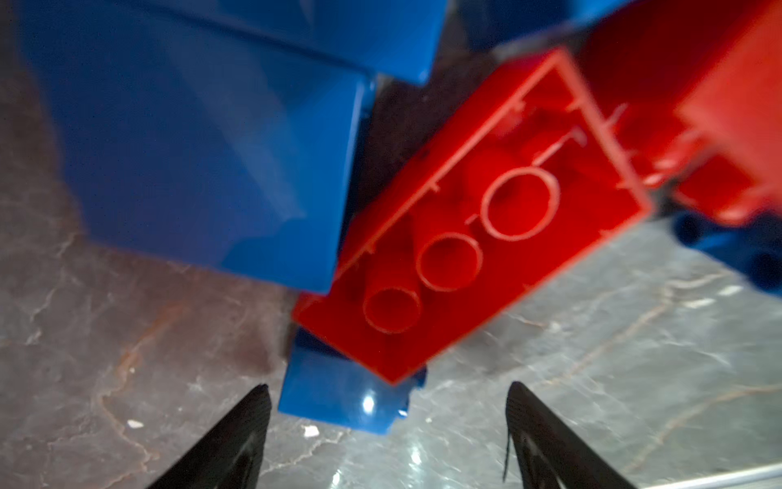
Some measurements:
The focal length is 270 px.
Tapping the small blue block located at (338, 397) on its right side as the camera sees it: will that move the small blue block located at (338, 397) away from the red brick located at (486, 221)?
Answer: yes
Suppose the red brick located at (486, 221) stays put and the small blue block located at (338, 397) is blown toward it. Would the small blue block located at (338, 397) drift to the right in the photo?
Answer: yes
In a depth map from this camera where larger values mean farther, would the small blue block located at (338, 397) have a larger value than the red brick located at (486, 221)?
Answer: yes
